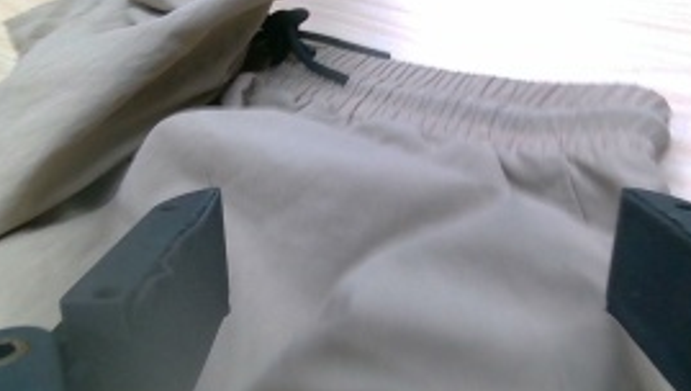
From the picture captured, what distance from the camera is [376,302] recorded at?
0.17m

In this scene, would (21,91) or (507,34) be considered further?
(507,34)

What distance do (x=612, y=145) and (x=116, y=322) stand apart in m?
0.20

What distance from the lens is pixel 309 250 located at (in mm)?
193

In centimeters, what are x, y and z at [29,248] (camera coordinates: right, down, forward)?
(-12.7, 2.1, 22.9)

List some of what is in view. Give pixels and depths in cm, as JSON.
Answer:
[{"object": "dark drawstring", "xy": [288, 39], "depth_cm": 31.1}, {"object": "elastic waistband", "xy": [491, 104], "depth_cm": 25.1}, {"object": "cloth", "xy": [391, 266], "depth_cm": 17.5}]

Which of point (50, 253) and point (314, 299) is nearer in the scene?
point (314, 299)

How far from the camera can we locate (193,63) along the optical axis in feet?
0.90

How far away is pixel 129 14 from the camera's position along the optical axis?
0.30 meters

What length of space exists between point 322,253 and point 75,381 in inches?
4.93

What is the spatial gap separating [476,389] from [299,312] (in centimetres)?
6.5

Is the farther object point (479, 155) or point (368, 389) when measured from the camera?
point (479, 155)

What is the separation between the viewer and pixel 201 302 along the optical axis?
0.09 m

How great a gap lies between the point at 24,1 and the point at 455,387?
495mm

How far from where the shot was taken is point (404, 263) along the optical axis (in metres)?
0.17

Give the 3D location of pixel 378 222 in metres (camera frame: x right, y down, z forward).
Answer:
(0.011, 0.009, 0.189)

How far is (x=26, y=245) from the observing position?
0.23 metres

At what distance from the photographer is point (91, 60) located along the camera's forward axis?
0.25m
